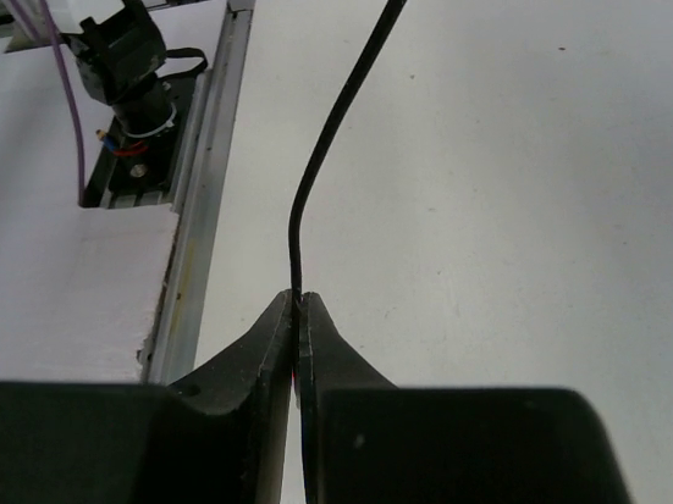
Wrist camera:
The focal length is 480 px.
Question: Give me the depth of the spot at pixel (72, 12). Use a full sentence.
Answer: Measured from the camera, the spot at pixel (72, 12) is 15.9 in away.

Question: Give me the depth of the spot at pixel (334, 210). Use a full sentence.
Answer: Measured from the camera, the spot at pixel (334, 210) is 17.8 in away.

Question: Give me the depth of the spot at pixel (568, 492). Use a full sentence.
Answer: Measured from the camera, the spot at pixel (568, 492) is 1.2 in away.

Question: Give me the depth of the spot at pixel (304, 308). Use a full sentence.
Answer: Measured from the camera, the spot at pixel (304, 308) is 5.1 in away.

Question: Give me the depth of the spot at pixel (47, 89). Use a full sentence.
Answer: Measured from the camera, the spot at pixel (47, 89) is 26.2 in away.

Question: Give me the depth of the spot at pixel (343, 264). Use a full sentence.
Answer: Measured from the camera, the spot at pixel (343, 264) is 16.3 in away.

